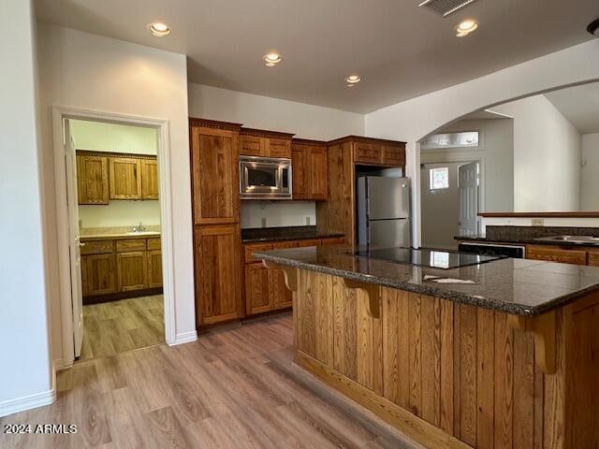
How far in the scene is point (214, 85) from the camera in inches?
160

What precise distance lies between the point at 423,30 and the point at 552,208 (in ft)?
20.0

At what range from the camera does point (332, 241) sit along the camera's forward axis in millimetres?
4500

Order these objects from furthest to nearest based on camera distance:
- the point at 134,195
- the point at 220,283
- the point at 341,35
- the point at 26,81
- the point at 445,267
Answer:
1. the point at 134,195
2. the point at 220,283
3. the point at 341,35
4. the point at 26,81
5. the point at 445,267

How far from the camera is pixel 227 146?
365 cm

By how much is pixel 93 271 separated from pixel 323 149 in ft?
12.1

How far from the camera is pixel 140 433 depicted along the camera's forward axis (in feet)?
6.37

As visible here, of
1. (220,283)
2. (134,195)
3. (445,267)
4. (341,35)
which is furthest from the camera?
(134,195)

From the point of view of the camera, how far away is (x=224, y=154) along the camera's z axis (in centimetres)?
363

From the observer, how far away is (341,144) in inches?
182

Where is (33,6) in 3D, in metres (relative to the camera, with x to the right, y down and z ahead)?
(-1.88, -1.54, 2.37)

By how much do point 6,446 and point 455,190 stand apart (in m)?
7.25

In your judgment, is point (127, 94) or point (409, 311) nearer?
point (409, 311)

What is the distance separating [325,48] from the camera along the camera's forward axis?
3160 millimetres

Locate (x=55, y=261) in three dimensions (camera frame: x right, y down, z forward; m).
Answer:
(-1.98, 0.30, 2.73)

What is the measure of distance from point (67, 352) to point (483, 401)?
3037 mm

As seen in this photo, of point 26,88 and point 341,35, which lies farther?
point 341,35

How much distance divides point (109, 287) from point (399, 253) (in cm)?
435

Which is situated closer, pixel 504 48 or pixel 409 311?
pixel 409 311

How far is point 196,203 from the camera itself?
346cm

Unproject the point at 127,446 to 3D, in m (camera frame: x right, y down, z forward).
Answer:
(-0.94, 1.21, 1.83)

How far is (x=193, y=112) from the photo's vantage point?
396 centimetres

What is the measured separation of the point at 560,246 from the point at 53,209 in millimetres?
4372
